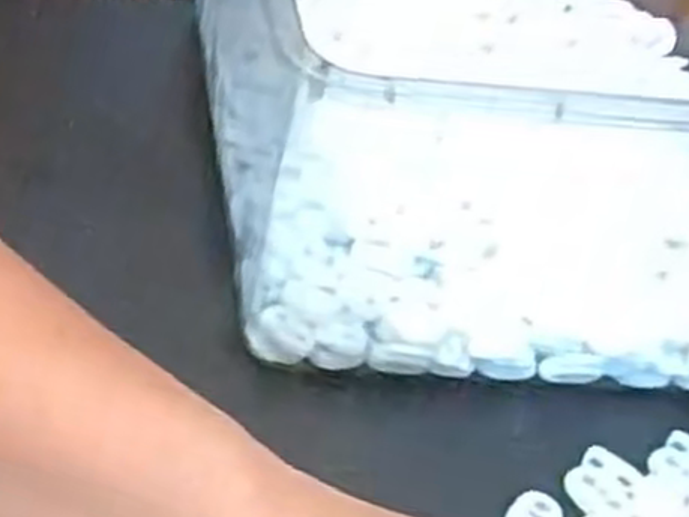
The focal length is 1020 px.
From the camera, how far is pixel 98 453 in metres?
0.23

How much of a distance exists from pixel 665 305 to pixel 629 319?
0.78 inches

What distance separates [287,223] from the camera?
1.353 ft

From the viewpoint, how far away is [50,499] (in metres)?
0.23

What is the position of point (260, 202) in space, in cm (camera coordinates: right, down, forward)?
(-3.6, -2.3, 41.6)

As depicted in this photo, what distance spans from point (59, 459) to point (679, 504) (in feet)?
0.77

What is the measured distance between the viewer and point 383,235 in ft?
1.37

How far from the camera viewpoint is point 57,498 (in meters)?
0.23

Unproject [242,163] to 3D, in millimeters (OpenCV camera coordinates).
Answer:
(-44, -40, 428)

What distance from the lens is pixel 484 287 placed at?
0.41 m

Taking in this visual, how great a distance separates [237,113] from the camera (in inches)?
17.38

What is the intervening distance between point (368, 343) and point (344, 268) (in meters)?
0.04

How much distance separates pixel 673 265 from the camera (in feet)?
1.48

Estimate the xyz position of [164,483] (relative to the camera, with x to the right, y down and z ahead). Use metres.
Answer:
(-0.041, 0.050, 0.225)

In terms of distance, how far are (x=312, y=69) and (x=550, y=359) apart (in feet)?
0.60

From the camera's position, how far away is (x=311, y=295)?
0.39 metres
